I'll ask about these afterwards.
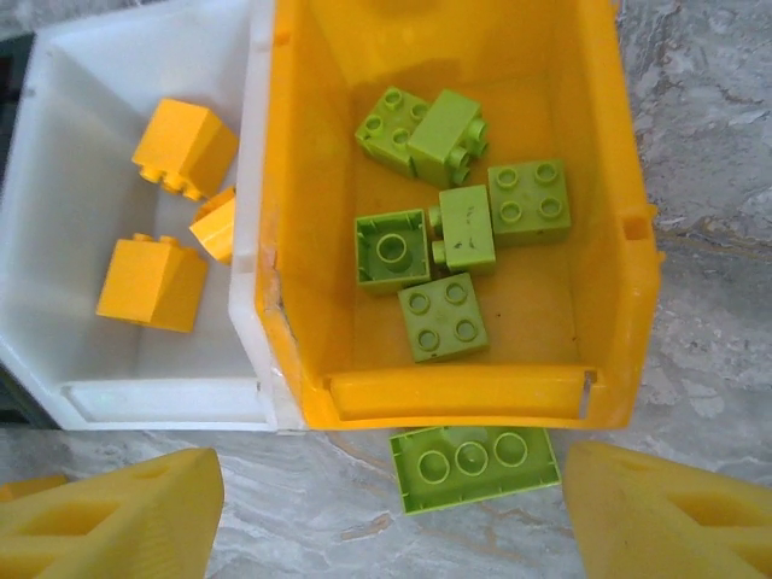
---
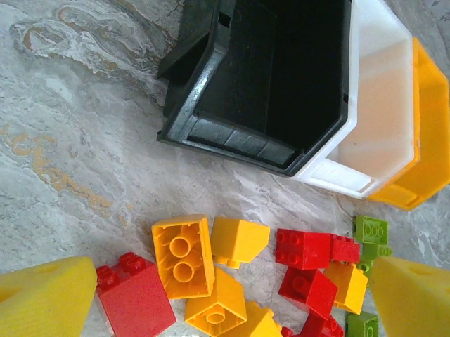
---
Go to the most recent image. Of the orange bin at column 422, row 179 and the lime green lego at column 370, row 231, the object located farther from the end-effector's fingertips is the orange bin.
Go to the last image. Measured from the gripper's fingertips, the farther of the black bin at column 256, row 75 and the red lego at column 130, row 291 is the black bin.
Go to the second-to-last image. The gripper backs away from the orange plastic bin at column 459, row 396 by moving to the left.
